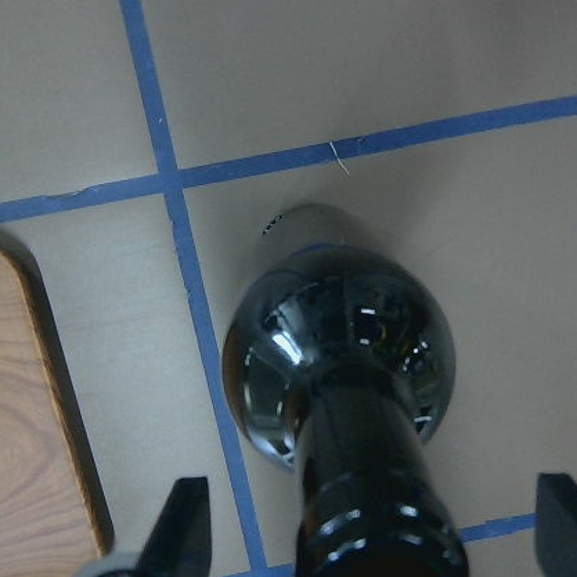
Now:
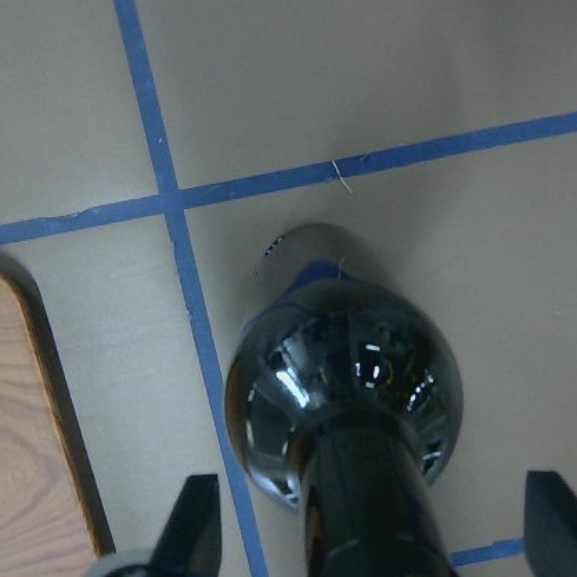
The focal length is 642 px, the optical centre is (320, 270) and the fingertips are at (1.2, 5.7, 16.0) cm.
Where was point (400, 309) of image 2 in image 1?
[396, 275]
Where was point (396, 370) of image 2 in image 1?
[391, 332]
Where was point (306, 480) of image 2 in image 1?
[301, 438]
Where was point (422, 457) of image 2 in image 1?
[414, 418]
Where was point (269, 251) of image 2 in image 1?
[267, 230]
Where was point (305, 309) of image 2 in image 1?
[300, 274]
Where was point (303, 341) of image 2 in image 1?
[299, 304]
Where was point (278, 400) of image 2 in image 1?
[274, 361]
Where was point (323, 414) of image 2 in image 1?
[317, 369]
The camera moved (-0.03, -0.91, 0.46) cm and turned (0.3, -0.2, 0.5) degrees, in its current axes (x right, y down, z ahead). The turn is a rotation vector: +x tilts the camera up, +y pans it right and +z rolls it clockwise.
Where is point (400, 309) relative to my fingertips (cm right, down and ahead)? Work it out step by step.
Same point in image 1: (396, 275)
Lens distortion: small
With the camera's turn undone = (396, 275) rotated by (-0.3, 0.2, -0.5) degrees = (398, 278)
Disparity in y = 278 - 309 = -31 px
Pixels from centre = 278 - 270 = 8 px
Depth = (focal length * move down - pixels from centre * move ahead) / disparity = (642 * (-0.91) - 8 * 0.46) / (-31) = (-584.22 - 3.68) / (-31) = -587.9 / (-31) = 19.0 cm
Right of the camera = (x - centre x) * depth / focal length = (400 - 320) * 19.0 / 642 = 2.4 cm
Down from the camera = (y - centre y) * depth / focal length = (309 - 270) * 19.0 / 642 = 1.2 cm
From the fingertips = (right, down, depth) - fingertips = (2.4, 1.2, 19.0) - (1.2, 5.7, 16.0) = (1.2, -4.5, 3.0) cm
Would closing now pinch that exact spot? no
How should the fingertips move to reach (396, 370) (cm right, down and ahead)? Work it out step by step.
Same point in image 1: (391, 332)
Lens distortion: small
With the camera's turn undone = (391, 332) rotated by (-0.3, 0.2, -0.5) degrees = (394, 335)
Disparity in y = 335 - 370 = -35 px
Pixels from centre = 335 - 270 = 65 px
Depth = (focal length * move down - pixels from centre * move ahead) / disparity = (642 * (-0.91) - 65 * 0.46) / (-35) = (-584.22 - 29.9) / (-35) = -614.12 / (-35) = 17.5 cm
Right of the camera = (x - centre x) * depth / focal length = (396 - 320) * 17.5 / 642 = 2.1 cm
Down from the camera = (y - centre y) * depth / focal length = (370 - 270) * 17.5 / 642 = 2.7 cm
From the fingertips = (right, down, depth) - fingertips = (2.1, 2.7, 17.5) - (1.2, 5.7, 16.0) = (0.9, -3.0, 1.5) cm
Would closing now pinch that exact spot? no
